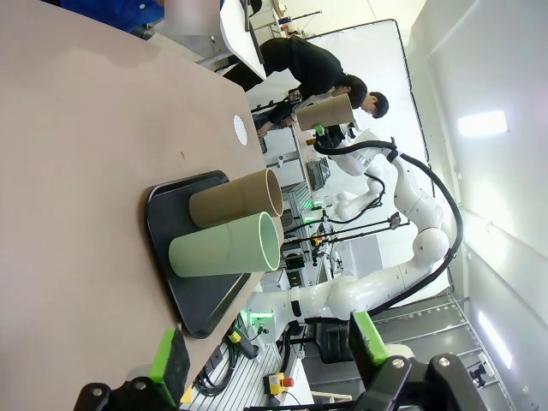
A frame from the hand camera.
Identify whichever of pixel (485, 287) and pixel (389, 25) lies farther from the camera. Pixel (485, 287).
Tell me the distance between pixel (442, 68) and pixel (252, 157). 3.72 metres.
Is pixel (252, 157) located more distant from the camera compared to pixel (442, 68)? No.
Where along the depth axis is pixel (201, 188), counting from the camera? 0.61 metres.
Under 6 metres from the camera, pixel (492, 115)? Yes.
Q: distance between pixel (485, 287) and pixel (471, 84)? 2.62 metres.
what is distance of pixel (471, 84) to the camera 2.84 metres.
